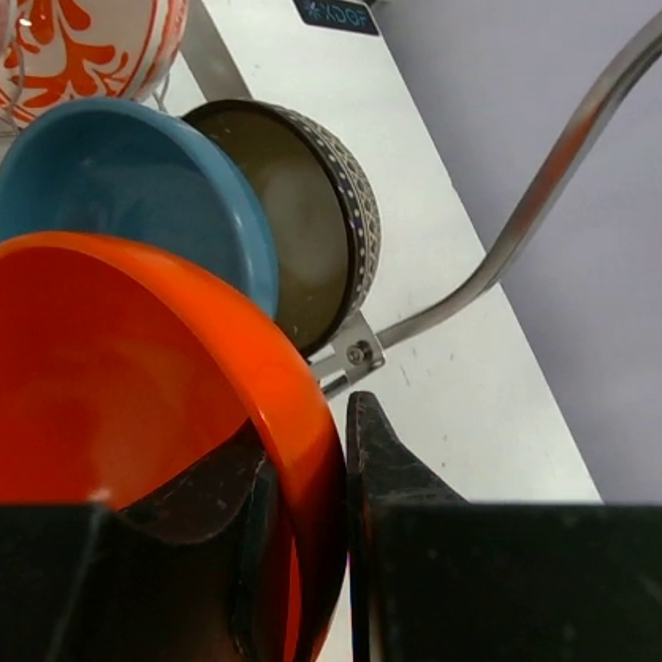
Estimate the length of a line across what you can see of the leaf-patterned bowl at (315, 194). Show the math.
Physical size: about 8.9 cm
Opposite edges: (254, 102), (351, 314)
Size in the image = sqrt((351 - 254)^2 + (314 - 102)^2) = 233 px
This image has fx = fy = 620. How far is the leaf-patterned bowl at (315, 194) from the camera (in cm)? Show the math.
Distance from the camera = focal length * physical size / size in the image = 620 * 8.9 / 233 = 23.7 cm
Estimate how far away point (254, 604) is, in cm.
7.7
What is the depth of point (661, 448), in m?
0.585
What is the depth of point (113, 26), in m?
0.278
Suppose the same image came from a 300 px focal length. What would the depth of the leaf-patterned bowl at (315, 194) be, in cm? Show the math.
Distance from the camera = focal length * physical size / size in the image = 300 * 8.9 / 233 = 11.5 cm
